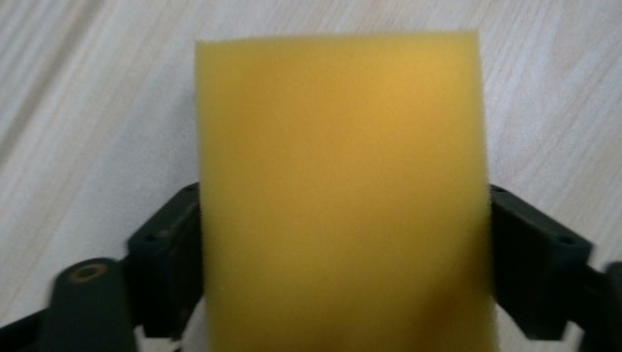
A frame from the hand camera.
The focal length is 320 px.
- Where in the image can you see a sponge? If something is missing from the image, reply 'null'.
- x=341, y=191
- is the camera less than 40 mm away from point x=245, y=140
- no
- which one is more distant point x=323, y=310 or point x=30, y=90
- Point x=30, y=90, I'd say.
